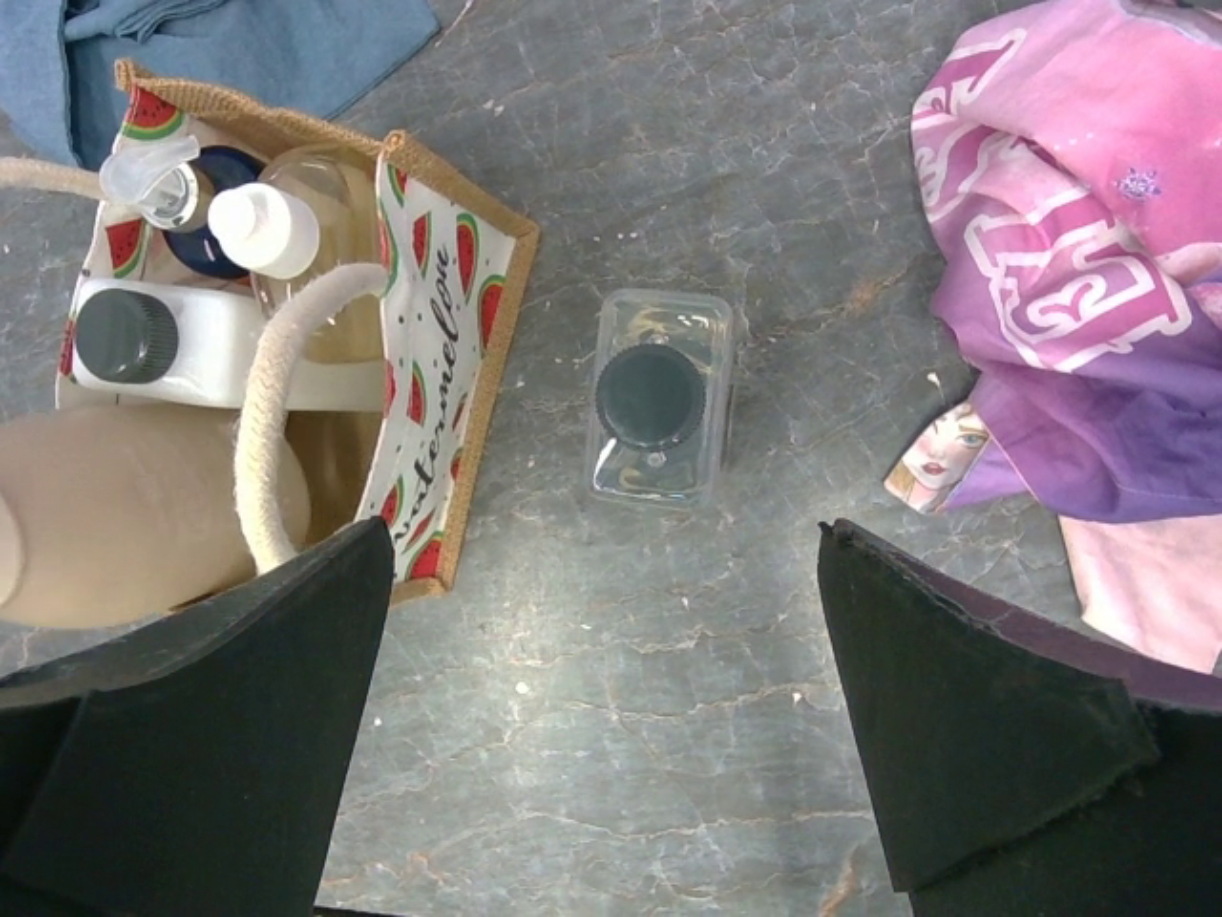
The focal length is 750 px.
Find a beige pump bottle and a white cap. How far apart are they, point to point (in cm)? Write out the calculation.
Beige pump bottle: at (121, 530), depth ≈ 26.9 cm
White cap: at (264, 228), depth ≈ 25.9 cm
Offset across the image ≈ 12.1 cm
Depth offset = 26.9 − 25.9 = 1.0 cm
Straight-line distance = √(offset across the image² + depth offset²) = √(12.1² + 1.0²) = 12.1 cm
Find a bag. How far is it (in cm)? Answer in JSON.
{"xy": [447, 281], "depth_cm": 35.4}
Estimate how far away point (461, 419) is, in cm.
39.9
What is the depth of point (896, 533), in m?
0.395
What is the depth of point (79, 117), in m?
0.429
